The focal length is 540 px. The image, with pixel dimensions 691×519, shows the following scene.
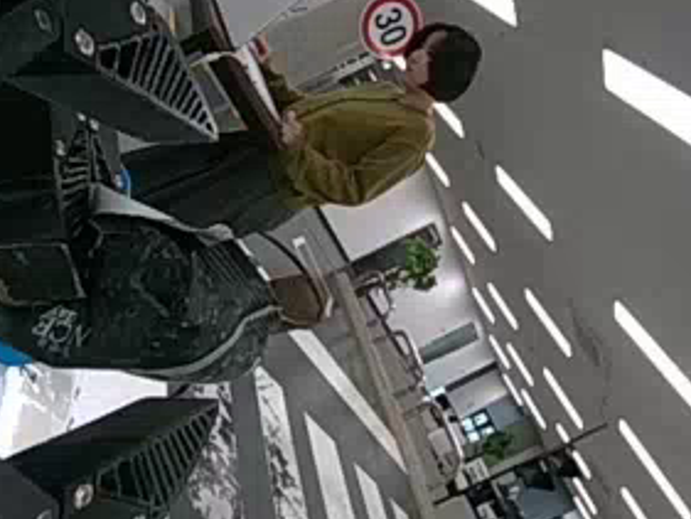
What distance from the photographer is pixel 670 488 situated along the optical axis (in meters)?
5.43

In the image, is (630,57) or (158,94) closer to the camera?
(158,94)

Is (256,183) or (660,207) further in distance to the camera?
(660,207)

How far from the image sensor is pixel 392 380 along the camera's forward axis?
741.7 cm

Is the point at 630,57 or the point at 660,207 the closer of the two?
the point at 630,57

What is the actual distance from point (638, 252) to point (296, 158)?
10.690 ft

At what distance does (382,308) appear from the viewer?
295.58 inches

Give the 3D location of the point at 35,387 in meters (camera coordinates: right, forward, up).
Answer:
(-0.262, 0.482, -0.109)

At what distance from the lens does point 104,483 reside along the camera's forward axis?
0.14 metres

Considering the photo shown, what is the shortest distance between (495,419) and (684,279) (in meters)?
5.59

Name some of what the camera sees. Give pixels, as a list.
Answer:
- packet [163,296]

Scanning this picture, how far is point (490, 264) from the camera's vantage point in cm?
790.8

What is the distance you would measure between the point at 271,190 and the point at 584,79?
9.202ft

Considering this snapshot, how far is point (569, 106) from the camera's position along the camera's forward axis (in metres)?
3.94

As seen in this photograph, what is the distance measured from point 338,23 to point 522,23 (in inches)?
117.10

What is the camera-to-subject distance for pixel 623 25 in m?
2.86

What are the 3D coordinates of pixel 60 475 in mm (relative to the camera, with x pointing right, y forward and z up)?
(-68, 134, -52)

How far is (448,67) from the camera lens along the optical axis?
72.37 inches
